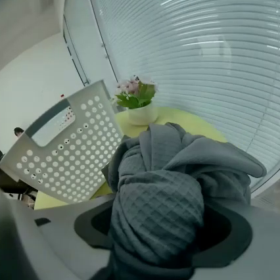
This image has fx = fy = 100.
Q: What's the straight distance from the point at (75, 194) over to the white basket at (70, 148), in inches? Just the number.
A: 4.5
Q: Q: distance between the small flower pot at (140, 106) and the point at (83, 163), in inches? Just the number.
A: 11.0
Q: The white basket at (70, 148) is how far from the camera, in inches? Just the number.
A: 7.0
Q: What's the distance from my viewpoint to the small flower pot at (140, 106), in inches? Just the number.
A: 15.1
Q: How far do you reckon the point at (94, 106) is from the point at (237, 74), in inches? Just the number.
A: 15.5
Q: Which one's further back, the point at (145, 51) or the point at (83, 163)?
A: point at (145, 51)
